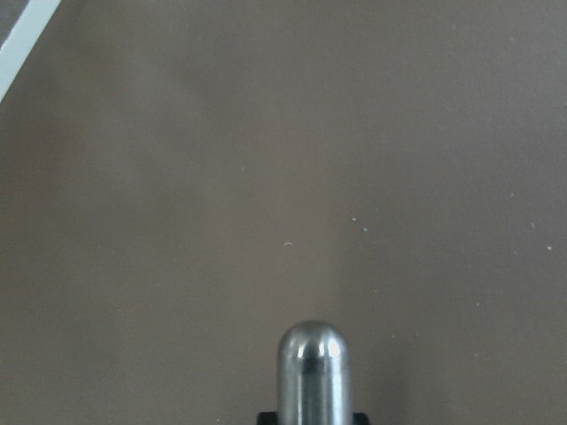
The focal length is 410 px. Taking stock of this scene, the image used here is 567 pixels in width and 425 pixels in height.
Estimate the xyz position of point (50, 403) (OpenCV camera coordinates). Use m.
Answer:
(-0.111, 0.089, 0.194)

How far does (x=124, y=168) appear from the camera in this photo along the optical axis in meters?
0.201

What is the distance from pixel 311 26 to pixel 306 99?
36 mm

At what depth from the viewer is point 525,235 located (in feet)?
0.578

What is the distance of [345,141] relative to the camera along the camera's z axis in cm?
18.9

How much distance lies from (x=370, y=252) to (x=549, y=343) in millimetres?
82

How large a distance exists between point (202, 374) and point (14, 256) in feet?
0.364

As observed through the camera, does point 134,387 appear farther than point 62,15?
No

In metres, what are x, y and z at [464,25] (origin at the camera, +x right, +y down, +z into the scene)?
(0.083, -0.087, 0.188)

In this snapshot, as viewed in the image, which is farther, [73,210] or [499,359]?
[73,210]

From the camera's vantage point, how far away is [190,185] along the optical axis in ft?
0.643

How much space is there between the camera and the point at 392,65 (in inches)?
7.49

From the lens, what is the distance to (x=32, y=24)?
0.208 metres

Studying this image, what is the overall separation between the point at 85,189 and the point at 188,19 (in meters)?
0.099

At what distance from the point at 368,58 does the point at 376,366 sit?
13.9 cm

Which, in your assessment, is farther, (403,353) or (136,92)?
(136,92)

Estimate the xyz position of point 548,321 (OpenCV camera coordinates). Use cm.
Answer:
(11.1, 4.5, 17.2)

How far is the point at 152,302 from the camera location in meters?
0.193

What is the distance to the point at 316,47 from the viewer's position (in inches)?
7.70

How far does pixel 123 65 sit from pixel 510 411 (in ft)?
0.778

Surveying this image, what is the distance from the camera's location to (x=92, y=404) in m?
0.191
